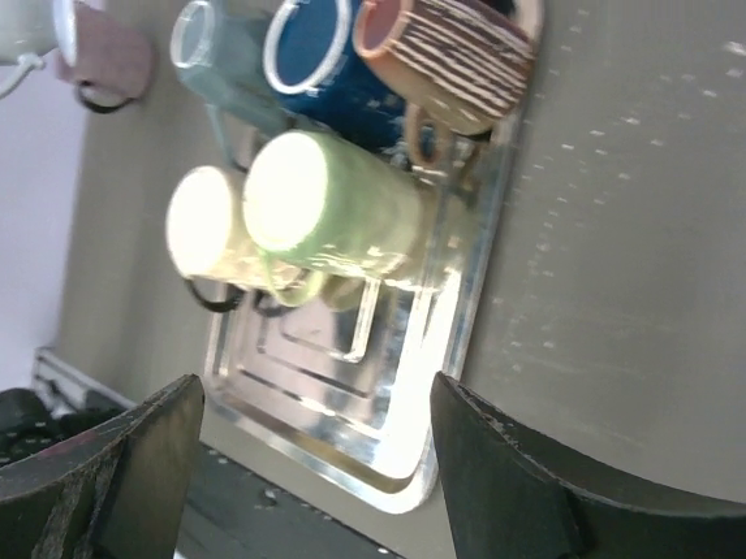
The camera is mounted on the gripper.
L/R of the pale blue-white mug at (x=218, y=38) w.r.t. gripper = Left.
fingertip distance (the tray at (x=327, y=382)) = 246 mm.
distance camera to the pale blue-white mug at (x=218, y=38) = 335 mm.
